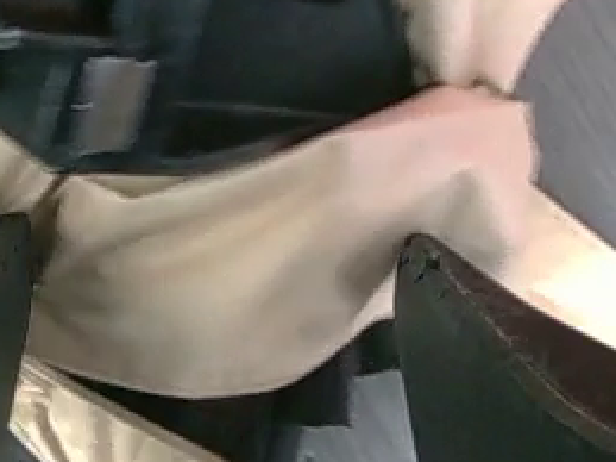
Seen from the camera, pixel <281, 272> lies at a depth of 13.7 centimetres.
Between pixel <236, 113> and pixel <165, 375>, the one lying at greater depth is pixel <165, 375>.
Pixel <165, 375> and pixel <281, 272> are 2.4 centimetres apart.
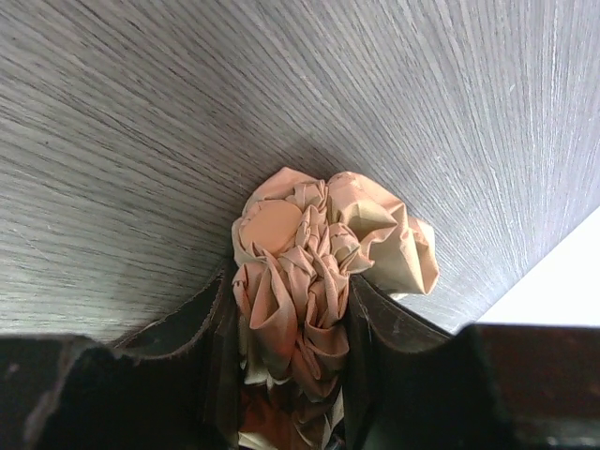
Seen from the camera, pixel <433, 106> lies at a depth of 16.0 centimetres.
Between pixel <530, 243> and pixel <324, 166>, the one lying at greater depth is pixel <530, 243>.
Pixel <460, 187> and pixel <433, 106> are 9.0 centimetres apart.
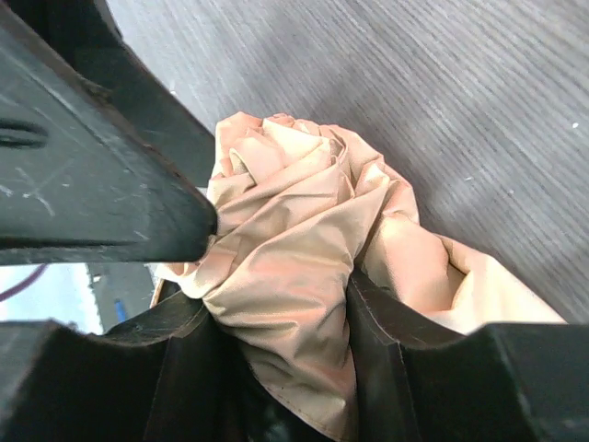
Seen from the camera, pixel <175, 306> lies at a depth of 9.1 centimetres.
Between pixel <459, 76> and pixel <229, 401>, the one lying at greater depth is pixel <459, 76>.
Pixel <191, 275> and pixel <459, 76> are 11.8 centimetres apart.
